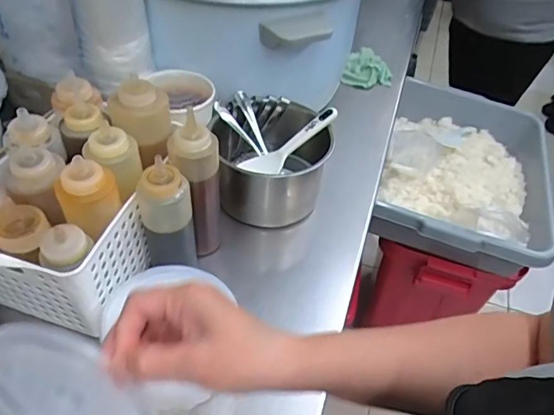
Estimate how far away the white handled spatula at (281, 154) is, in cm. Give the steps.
Edges: (243, 170), (337, 111)
True size ≈ 16.2 cm
Size in the image = √((337 − 243)² + (170 − 111)²) = 111 px
Focal length ≈ 460 px
Depth = focal length × true size ÷ size in the image = 460 × 16.2 ÷ 111 = 67.1 cm
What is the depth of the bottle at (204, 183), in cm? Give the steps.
Edges: (194, 115), (197, 254)
True size ≈ 17.0 cm
Size in the image = √((197 − 194)² + (254 − 115)²) = 139 px
Depth = focal length × true size ÷ size in the image = 460 × 17.0 ÷ 139 = 56.3 cm
